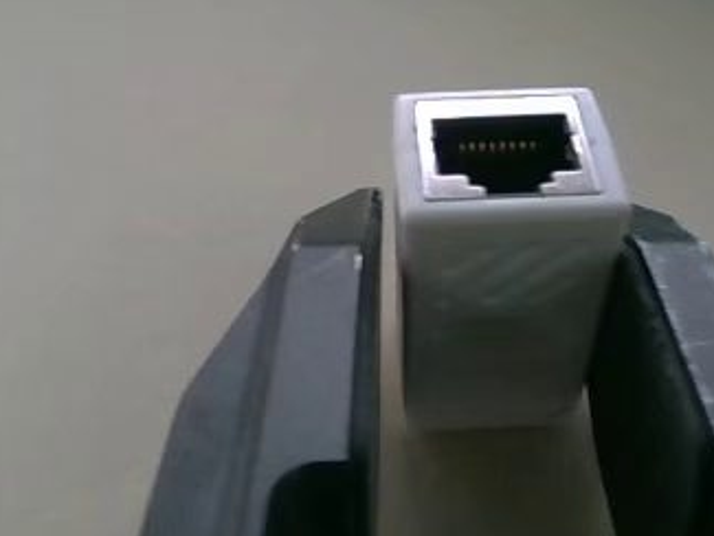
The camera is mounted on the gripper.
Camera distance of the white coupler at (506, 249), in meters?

0.076 m

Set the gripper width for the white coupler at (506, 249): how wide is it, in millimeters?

19 mm

